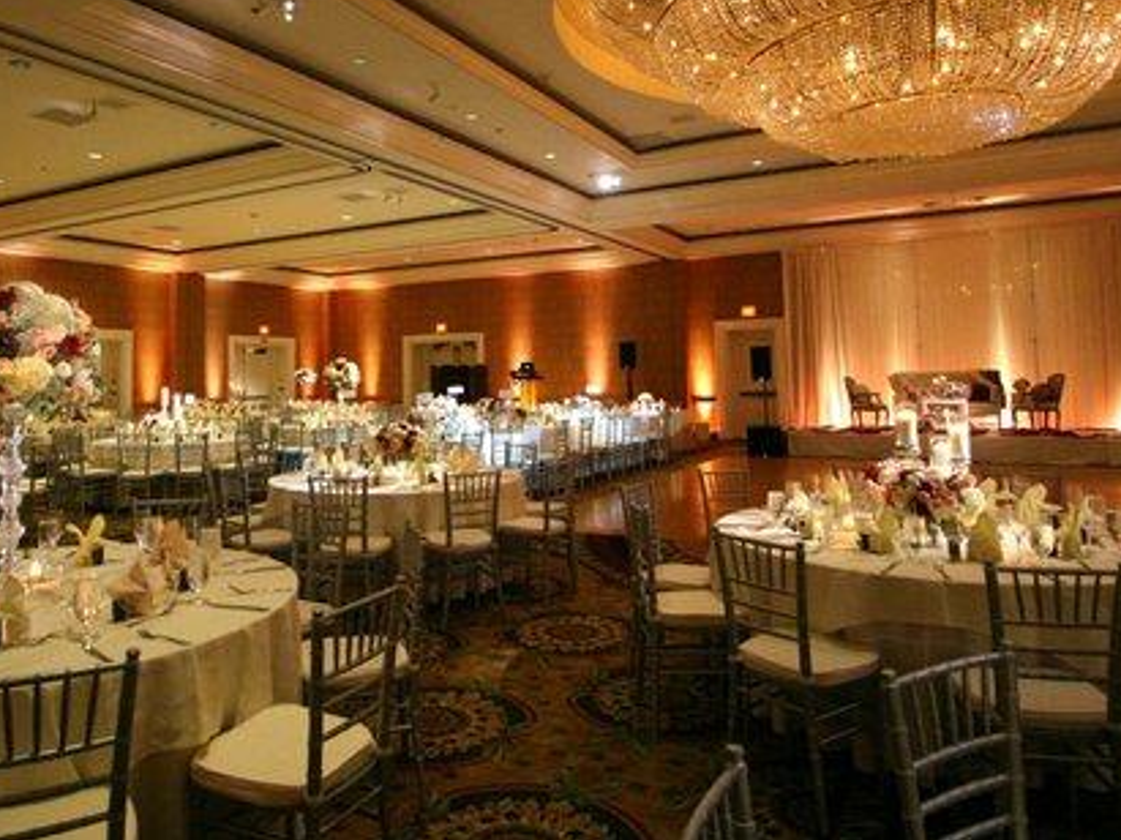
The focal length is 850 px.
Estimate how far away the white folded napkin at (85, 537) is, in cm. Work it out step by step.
Endpoints: (92, 516), (92, 564)
Actual span ≈ 19.1 cm
Span in the image = 564 - 516 = 48 px
Depth = focal length × actual span / span in the image = 850 × 19.1 / 48 = 338.2 cm
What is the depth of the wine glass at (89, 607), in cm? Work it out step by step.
Endpoints: (84, 573), (90, 650)
Actual span ≈ 23.6 cm
Span in the image = √((90 - 84)² + (650 - 573)²) = 77 px
Depth = focal length × actual span / span in the image = 850 × 23.6 / 77 = 260.5 cm
